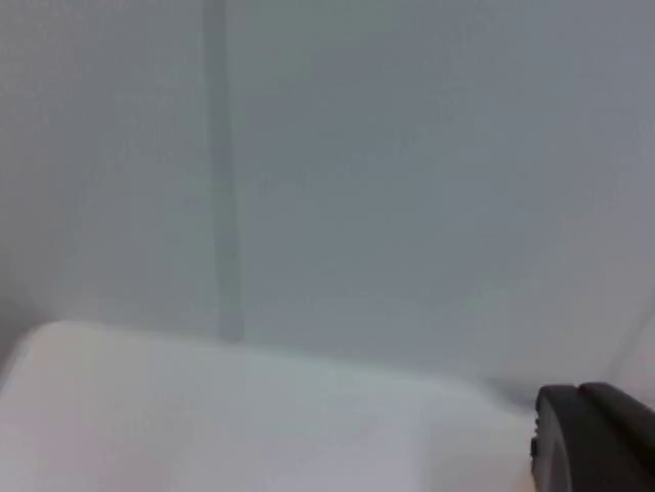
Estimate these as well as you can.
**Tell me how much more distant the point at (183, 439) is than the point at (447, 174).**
roughly 0.091 metres

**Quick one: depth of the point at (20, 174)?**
roughly 0.574 metres

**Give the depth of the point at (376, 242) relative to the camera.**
roughly 0.576 metres

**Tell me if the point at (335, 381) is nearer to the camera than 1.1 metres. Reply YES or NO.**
YES

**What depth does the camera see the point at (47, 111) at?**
roughly 0.519 metres

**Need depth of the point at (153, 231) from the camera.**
roughly 0.602 metres

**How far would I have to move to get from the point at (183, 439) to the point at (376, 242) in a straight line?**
roughly 0.263 metres

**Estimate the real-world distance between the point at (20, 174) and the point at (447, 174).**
roughly 0.381 metres

